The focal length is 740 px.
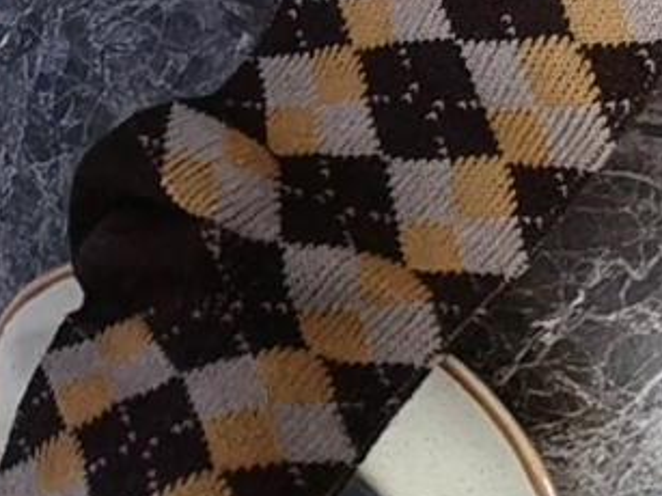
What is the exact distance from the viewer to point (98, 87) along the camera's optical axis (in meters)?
0.194

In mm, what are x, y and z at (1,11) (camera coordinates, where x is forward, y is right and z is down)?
(202, -100, -72)

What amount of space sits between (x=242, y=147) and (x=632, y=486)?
117mm

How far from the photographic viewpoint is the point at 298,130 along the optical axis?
15.5 centimetres

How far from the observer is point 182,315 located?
0.144m

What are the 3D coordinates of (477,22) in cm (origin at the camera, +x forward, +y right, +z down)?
(13.4, 2.8, -4.2)

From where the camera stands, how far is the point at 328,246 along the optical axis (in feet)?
0.462

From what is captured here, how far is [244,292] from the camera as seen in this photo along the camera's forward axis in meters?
0.141

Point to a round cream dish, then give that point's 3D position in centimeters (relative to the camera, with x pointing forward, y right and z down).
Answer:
[503,488], at (15.0, 3.8, 5.1)

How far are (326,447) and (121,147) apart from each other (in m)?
0.076

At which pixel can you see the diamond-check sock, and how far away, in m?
(440, 70), 0.142 m

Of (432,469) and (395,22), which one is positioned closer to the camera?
(395,22)

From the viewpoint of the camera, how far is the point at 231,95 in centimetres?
16.2

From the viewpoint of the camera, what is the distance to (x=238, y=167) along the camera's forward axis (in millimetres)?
146

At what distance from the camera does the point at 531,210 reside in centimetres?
14.1

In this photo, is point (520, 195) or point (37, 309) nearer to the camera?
point (520, 195)

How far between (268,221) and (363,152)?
0.025 meters

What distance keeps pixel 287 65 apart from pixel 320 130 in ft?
0.057
